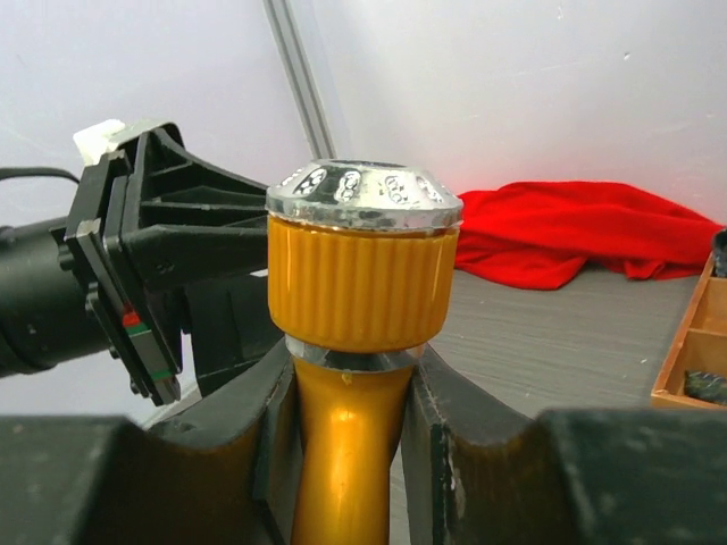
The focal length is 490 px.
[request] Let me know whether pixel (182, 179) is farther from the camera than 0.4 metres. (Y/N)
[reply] N
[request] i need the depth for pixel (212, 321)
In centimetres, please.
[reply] 20.2 centimetres
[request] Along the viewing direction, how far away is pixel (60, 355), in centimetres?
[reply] 18.5 centimetres
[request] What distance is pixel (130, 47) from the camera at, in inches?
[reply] 24.4 inches
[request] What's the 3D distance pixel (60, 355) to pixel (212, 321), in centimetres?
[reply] 5.7 centimetres
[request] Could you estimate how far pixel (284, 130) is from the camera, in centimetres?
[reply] 81.7 centimetres
